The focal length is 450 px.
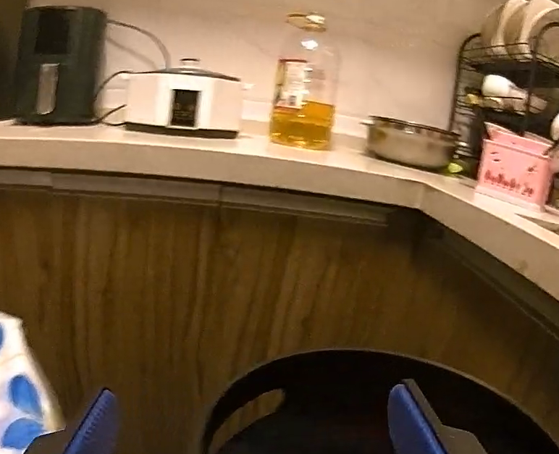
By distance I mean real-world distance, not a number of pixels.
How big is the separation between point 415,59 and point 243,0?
0.537m

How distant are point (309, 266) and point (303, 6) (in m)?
0.814

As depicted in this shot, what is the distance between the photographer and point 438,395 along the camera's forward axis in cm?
29.4

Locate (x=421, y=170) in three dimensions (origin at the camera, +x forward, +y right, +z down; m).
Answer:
(1.079, 0.358, -0.149)

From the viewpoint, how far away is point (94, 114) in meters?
1.055

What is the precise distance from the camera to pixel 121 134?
0.799 meters

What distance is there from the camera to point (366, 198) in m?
0.735

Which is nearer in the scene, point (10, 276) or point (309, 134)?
point (10, 276)

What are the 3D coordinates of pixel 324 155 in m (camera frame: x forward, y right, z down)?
(0.905, 0.094, -0.149)

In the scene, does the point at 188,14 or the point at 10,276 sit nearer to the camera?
the point at 10,276

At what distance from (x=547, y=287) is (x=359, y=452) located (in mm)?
260

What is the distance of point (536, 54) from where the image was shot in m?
0.880

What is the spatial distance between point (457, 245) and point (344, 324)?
281 millimetres

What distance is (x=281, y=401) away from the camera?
11.49 inches

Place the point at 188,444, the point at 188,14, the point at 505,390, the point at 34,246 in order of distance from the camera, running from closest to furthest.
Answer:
the point at 505,390 < the point at 34,246 < the point at 188,444 < the point at 188,14

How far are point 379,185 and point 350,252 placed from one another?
132mm

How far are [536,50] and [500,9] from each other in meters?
0.190

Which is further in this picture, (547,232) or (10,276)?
(10,276)

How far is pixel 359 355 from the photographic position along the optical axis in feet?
0.989

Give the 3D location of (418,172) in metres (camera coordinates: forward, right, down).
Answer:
(0.940, 0.307, -0.124)

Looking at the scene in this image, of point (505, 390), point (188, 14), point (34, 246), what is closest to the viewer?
point (505, 390)

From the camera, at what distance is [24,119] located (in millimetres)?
899

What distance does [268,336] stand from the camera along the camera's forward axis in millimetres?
802
